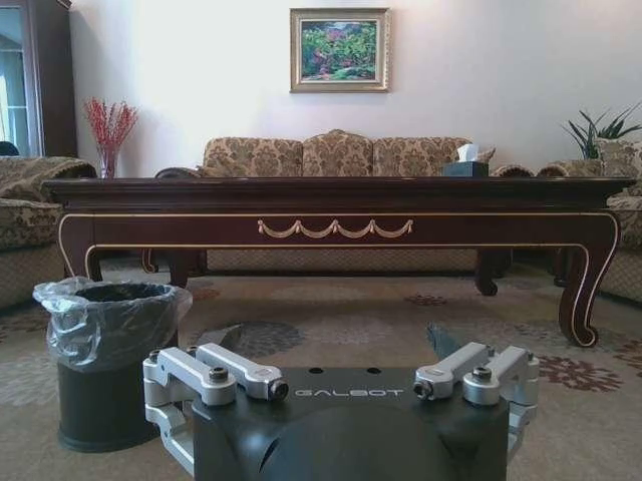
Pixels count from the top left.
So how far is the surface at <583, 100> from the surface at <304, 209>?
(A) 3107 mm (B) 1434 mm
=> (A)
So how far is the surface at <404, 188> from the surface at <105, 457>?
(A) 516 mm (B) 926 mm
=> (B)
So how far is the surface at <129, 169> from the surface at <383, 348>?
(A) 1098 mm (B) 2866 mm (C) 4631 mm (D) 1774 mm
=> (B)
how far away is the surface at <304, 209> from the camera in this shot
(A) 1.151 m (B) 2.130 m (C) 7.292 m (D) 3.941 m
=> (A)
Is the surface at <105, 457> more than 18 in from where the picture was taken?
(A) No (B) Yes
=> (B)
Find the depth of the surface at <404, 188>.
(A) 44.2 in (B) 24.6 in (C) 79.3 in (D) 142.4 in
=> (A)
